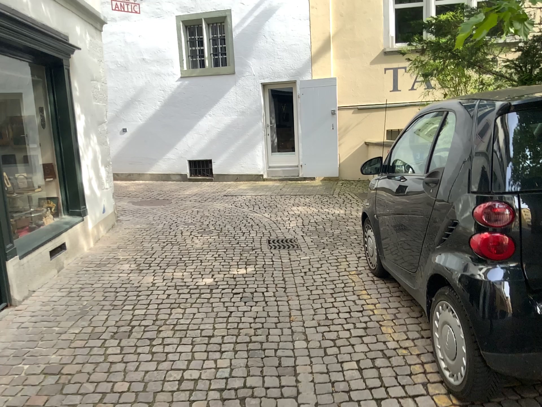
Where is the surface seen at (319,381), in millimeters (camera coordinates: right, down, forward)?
(304, 1012, 2561)

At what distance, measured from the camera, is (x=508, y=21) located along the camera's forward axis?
3.09 metres

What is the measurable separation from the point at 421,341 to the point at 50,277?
3364mm

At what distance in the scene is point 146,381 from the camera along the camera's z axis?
2588mm

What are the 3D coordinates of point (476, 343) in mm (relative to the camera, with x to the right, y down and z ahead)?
(935, 622, 2002)

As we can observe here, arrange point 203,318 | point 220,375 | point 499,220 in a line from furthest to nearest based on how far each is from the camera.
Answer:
point 203,318 → point 220,375 → point 499,220

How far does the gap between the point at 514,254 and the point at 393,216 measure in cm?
130

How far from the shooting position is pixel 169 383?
2568 millimetres

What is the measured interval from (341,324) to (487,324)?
55.2 inches

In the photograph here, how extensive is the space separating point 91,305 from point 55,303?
1.03 ft

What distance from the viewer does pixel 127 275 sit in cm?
448

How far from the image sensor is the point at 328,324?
328 cm

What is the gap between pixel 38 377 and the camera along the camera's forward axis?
8.63 ft

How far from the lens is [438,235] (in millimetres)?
2627

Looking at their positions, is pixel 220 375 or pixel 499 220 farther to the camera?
pixel 220 375

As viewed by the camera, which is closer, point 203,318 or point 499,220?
point 499,220

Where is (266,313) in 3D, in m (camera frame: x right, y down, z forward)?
(0.00, 0.86, 3.51)

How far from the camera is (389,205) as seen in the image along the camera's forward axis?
3.28 m

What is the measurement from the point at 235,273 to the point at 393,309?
1692 millimetres

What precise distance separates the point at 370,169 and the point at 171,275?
222 centimetres

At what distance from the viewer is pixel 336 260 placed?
15.9ft

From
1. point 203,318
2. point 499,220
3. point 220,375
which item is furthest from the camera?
point 203,318
